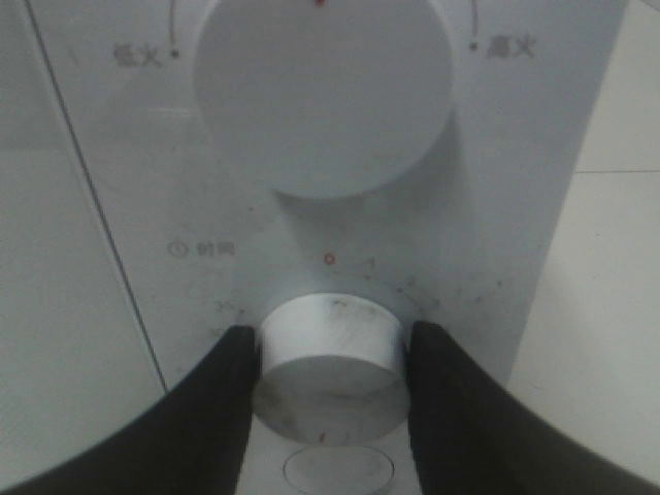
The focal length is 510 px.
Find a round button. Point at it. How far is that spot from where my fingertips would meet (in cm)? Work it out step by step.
Where the fingertips would meet: pixel (331, 361), depth ~ 12.0 cm
Round button: pixel (324, 97), depth ~ 7.2 cm
Ahead = object depth - fingertip depth = 7.2 - 12.0 = -4.8 cm
Right of the fingertips ~ -0.1 cm
Down from the fingertips ~ -4.9 cm
Straight-line distance = sqrt(ahead**2 + right**2 + down**2) = sqrt((-4.8)**2 + (-0.1)**2 + (-4.9)**2) = 6.9 cm
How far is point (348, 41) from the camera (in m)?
0.067
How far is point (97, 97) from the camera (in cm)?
9.0
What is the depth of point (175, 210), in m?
0.104
